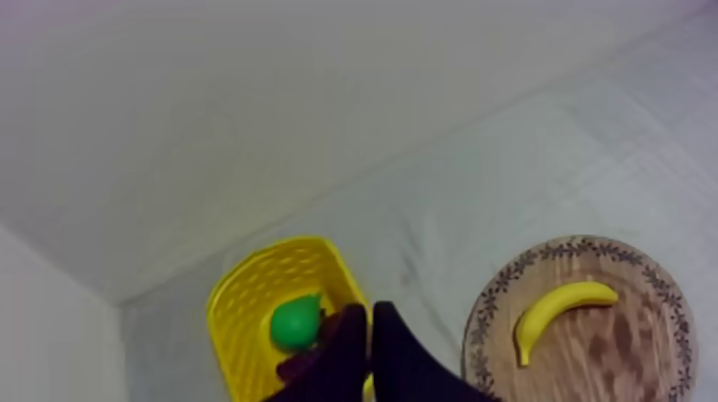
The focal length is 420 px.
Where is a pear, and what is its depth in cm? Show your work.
Position in the image: (295, 322)
Endpoints: (270, 330), (320, 320)
Apparent size = √((320 − 270)² + (330 − 320)²) = 51 px
Actual size ≈ 7.0 cm
Depth = focal length × actual size ÷ apparent size = 420 × 7.0 ÷ 51 = 57.6 cm
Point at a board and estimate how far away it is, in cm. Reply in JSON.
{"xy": [630, 346], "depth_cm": 42.2}
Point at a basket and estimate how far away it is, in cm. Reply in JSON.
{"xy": [247, 306], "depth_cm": 54.0}
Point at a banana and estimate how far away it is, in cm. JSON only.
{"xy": [549, 306], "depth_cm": 47.6}
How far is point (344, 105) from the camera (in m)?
0.59
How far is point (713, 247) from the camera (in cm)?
44.4
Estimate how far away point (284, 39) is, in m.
0.50
